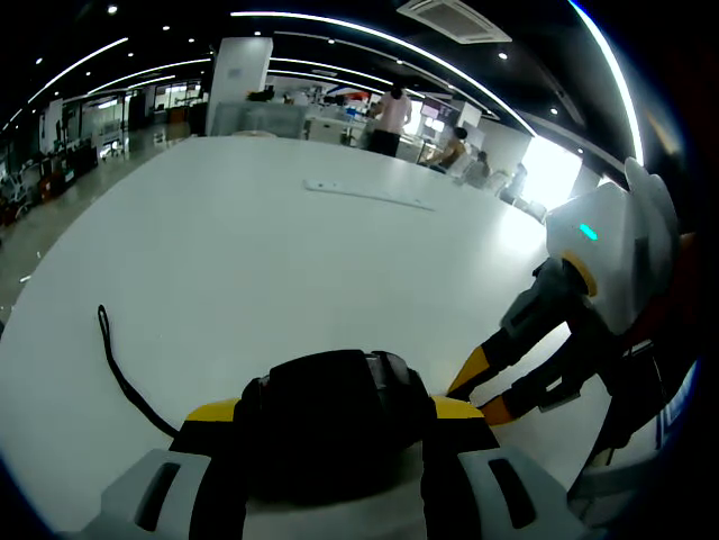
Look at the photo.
[INFO] true distance the table seen at x=224, y=224 to the black tape measure case seen at x=335, y=420: 27.6 cm
[INFO] true distance the spot at x=160, y=300 to the spot at x=378, y=91: 619.1 cm
[INFO] true distance the spot at x=401, y=279 to the spot at x=310, y=217: 15.7 cm
